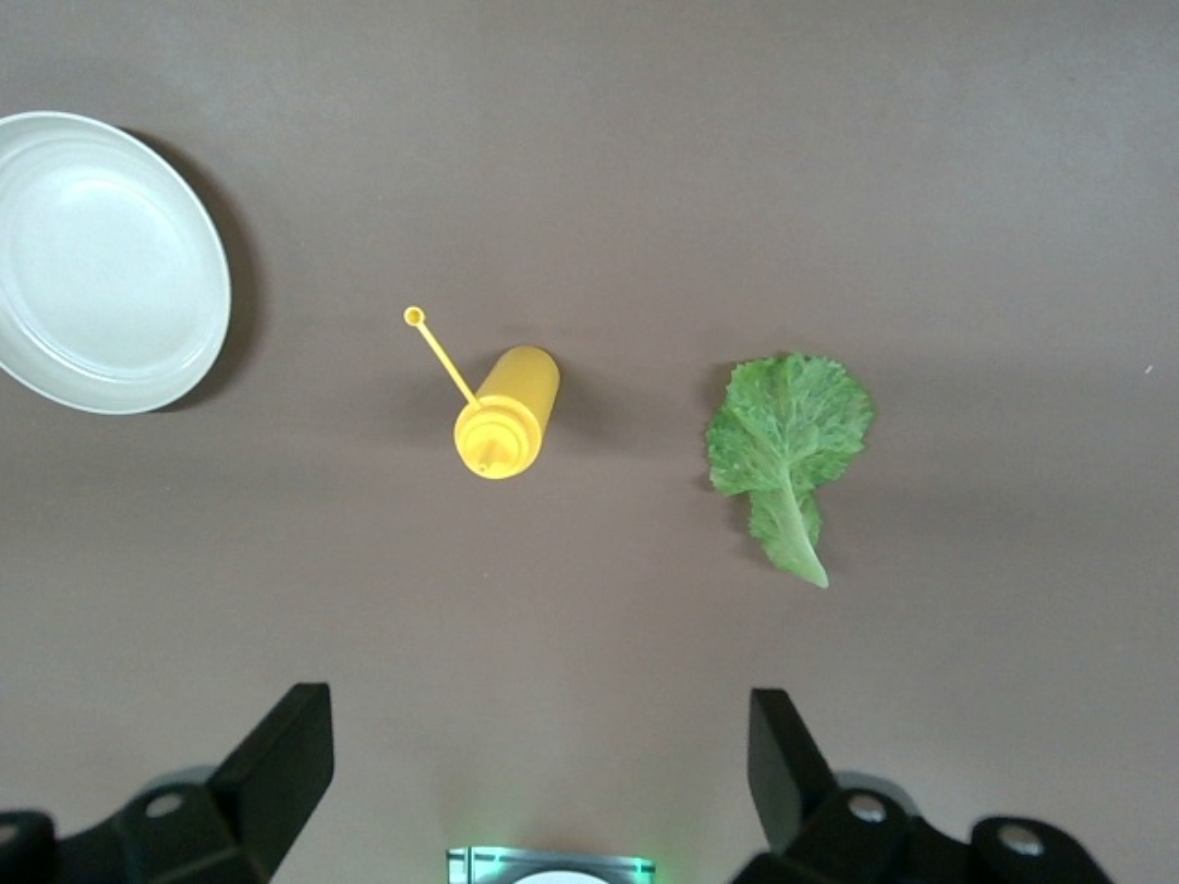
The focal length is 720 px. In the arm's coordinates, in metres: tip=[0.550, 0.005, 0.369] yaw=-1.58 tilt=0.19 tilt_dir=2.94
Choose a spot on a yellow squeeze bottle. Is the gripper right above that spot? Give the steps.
Yellow squeeze bottle: pixel (501, 424)
Where the gripper would land: (592, 376)
Error right in the image ≈ -0.044 m
Error up in the image ≈ 0.006 m, ignoring height (the point only appears below the landing spot because of the viewpoint)
Image right, in the arm's axes = (cos(yaw), sin(yaw)) = (cos(-1.58), sin(-1.58)) = (-0.009, -1.000)
Image up, in the arm's axes = (-sin(yaw), cos(yaw)) = (1.000, -0.009)
Move = error right * image right + error up * image up = -0.044 * (-0.009, -1.000) + 0.006 * (1.000, -0.009) = (0.006, 0.044) m
New position = tip + move = (0.550, 0.005) + (0.006, 0.044) = (0.556, 0.049) m
Distance to move = sqrt(0.006^2 + 0.044^2) = 0.044 m
Lined up (within 0.02 m)? 0.044 >= 0.02, so no
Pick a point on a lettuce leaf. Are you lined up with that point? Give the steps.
Lettuce leaf: pixel (787, 431)
Where the gripper would land: (592, 376)
Error right in the image ≈ 0.138 m
Error up in the image ≈ -0.035 m
Image right, in the arm's axes = (cos(yaw), sin(yaw)) = (cos(-1.58), sin(-1.58)) = (-0.009, -1.000)
Image up, in the arm's axes = (-sin(yaw), cos(yaw)) = (1.000, -0.009)
Move = error right * image right + error up * image up = 0.138 * (-0.009, -1.000) + (-0.035) * (1.000, -0.009) = (-0.036, -0.138) m
New position = tip + move = (0.550, 0.005) + (-0.036, -0.138) = (0.514, -0.133) m
Distance to move = sqrt((-0.036)^2 + (-0.138)^2) = 0.143 m
Lined up (within 0.02 m)? 0.143 >= 0.02, so no
